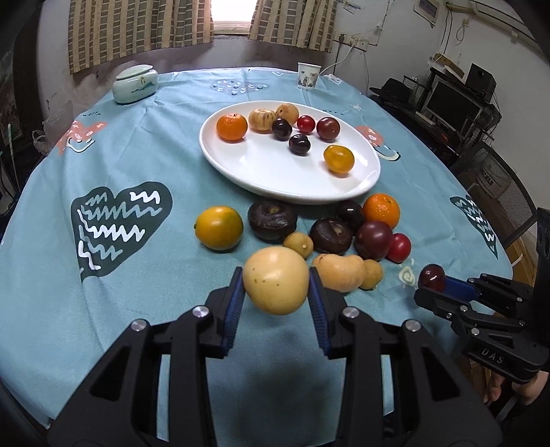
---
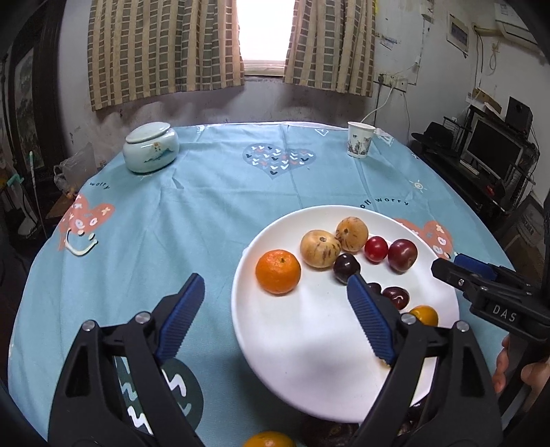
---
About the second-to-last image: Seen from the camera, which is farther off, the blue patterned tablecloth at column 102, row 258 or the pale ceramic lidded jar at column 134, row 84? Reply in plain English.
Checking the blue patterned tablecloth at column 102, row 258 against the pale ceramic lidded jar at column 134, row 84, the farther from the camera turns out to be the pale ceramic lidded jar.
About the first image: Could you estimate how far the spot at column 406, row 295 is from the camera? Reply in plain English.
In camera coordinates, the spot at column 406, row 295 has a depth of 0.175 m.
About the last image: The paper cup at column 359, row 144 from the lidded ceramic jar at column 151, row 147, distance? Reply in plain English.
The estimated distance from the lidded ceramic jar at column 151, row 147 to the paper cup at column 359, row 144 is 0.475 m.
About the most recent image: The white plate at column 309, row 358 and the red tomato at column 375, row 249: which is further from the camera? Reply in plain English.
Measured from the camera, the farther of the white plate at column 309, row 358 and the red tomato at column 375, row 249 is the red tomato.
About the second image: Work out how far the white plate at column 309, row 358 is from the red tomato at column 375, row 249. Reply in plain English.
Taking depth into account, the white plate at column 309, row 358 and the red tomato at column 375, row 249 are 0.146 m apart.
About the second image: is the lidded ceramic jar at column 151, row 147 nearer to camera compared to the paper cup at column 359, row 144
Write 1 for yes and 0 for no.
1
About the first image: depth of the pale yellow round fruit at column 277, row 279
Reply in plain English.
The camera is separated from the pale yellow round fruit at column 277, row 279 by 0.102 m.
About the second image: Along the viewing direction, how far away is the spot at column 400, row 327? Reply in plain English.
The distance from the camera to the spot at column 400, row 327 is 0.066 m.
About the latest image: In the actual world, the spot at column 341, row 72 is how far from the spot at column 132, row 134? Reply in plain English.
The estimated distance from the spot at column 132, row 134 to the spot at column 341, row 72 is 0.870 m.
